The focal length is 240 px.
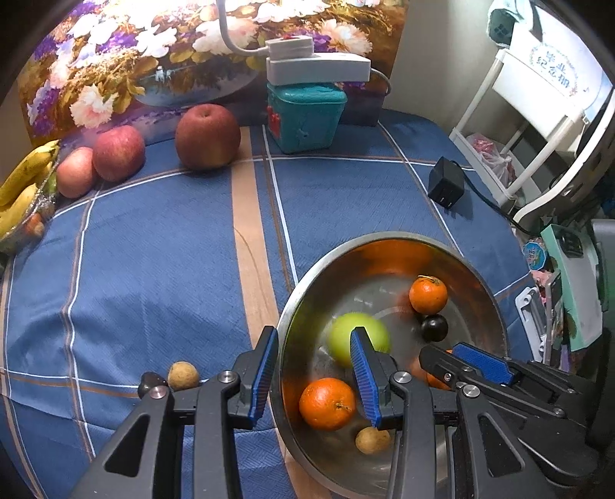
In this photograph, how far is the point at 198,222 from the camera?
20.5cm

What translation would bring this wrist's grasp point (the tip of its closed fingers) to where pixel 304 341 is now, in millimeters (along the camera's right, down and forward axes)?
(-5, 19, 41)

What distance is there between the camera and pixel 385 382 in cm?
7.6

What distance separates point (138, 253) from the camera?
0.598 feet

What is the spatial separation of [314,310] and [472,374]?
0.121 m

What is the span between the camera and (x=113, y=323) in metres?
0.153

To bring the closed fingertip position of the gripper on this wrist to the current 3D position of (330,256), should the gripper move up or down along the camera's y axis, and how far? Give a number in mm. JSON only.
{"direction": "up", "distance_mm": 45}

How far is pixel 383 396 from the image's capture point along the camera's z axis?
0.233 feet

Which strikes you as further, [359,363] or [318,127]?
[318,127]

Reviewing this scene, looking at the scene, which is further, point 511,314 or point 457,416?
point 511,314

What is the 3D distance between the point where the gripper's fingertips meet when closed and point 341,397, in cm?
5.5

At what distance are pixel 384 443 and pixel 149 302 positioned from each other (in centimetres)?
22.2

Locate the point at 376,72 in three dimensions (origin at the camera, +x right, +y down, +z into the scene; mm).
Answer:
(88, -264, 224)

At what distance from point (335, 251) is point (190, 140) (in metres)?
0.186

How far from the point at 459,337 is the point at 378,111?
35.1cm

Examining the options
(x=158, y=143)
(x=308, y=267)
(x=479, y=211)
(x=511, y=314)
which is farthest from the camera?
(x=479, y=211)

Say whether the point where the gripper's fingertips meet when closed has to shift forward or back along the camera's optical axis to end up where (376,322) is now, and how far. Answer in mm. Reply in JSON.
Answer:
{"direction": "forward", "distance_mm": 29}

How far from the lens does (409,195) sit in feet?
0.900

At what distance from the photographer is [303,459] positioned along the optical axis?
11.7 cm

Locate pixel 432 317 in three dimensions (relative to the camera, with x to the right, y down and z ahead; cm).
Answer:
(11.1, 4.3, 19.2)

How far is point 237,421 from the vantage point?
61 millimetres

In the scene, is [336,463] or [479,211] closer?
[336,463]

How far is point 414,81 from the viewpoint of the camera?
32.8 centimetres

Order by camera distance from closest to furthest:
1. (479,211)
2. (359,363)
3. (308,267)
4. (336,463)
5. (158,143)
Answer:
(359,363), (336,463), (308,267), (158,143), (479,211)

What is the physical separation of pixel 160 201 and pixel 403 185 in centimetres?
29.5

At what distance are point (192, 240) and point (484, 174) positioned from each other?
556 mm

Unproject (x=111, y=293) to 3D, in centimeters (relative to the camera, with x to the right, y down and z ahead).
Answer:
(-18.8, 2.2, 16.2)
